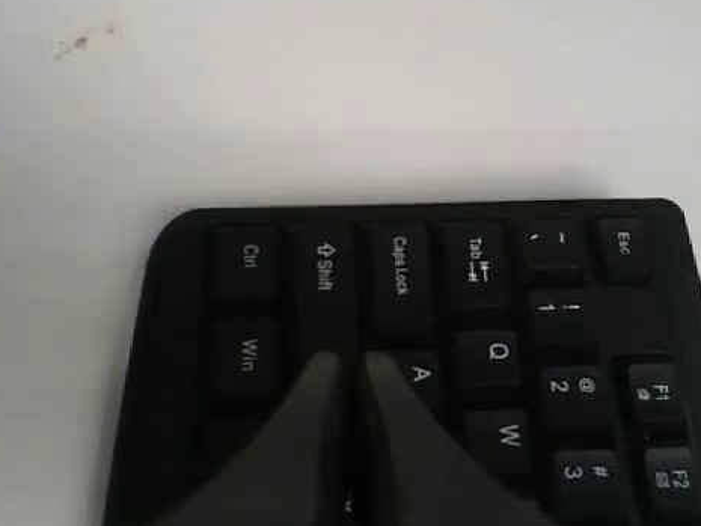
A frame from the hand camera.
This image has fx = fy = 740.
At what distance from the camera does the spot at pixel x=257, y=11 appear?
1) 121 millimeters
2) 881 millimeters
3) 234 millimeters
4) 454 millimeters
Answer: 3
What's the depth to the spot at pixel x=333, y=379?
1) 53 millimeters
2) 105 millimeters
3) 208 millimeters
Answer: 2
camera to the spot at pixel x=214, y=18 distance pls
1) 147 millimeters
2) 232 millimeters
Answer: 2
